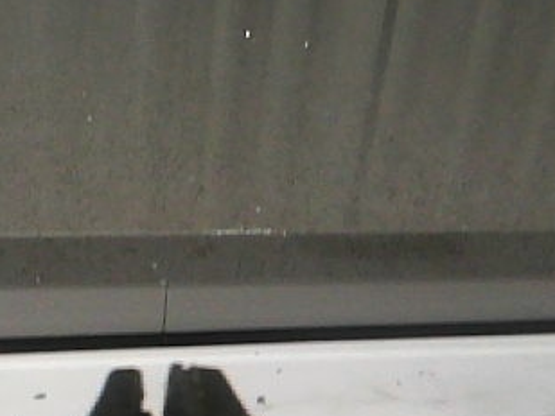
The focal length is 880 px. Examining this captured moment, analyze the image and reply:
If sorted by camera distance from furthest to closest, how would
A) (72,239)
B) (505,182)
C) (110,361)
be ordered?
(505,182) > (110,361) > (72,239)

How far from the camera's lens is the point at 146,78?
2.711ft

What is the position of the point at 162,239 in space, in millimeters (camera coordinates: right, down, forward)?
(-76, 21, 578)

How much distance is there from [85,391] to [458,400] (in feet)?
0.83

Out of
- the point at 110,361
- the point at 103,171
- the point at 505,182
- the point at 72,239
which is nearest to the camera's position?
the point at 72,239

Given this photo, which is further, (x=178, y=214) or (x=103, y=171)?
(x=103, y=171)

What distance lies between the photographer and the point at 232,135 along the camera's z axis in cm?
73.2

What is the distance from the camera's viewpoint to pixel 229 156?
69.3 centimetres

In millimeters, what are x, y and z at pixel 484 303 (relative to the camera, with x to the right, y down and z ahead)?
(152, 72, 680)

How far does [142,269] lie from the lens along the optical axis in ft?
1.93

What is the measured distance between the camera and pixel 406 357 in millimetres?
652

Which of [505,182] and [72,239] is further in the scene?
[505,182]

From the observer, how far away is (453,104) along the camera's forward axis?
845mm

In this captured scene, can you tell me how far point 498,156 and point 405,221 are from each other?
159 mm

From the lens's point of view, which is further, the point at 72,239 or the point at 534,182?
the point at 534,182

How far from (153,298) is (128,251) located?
0.04 meters

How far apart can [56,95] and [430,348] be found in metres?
0.38

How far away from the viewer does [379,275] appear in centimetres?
63.3

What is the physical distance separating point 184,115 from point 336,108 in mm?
144

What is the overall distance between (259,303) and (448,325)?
152mm

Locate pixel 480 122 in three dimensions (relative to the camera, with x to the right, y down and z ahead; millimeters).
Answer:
(177, -75, 811)

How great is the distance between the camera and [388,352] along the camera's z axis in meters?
0.66

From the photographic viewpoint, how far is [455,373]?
64.4cm
